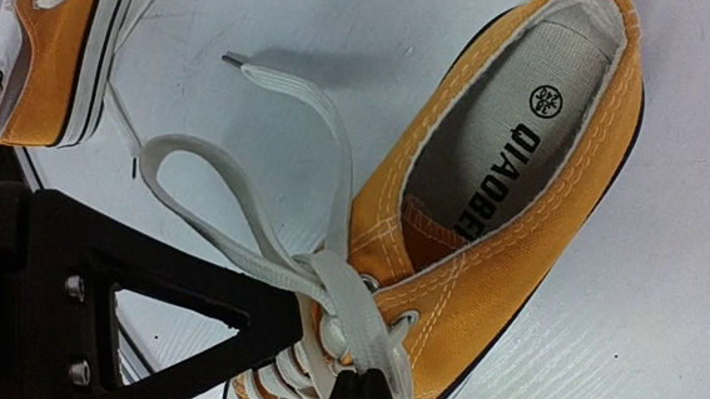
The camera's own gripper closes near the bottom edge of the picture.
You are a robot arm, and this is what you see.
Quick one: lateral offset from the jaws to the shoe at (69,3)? Left: 193 millimeters
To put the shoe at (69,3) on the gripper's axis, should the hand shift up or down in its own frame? Up
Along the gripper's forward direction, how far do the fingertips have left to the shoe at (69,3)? About 186 millimeters
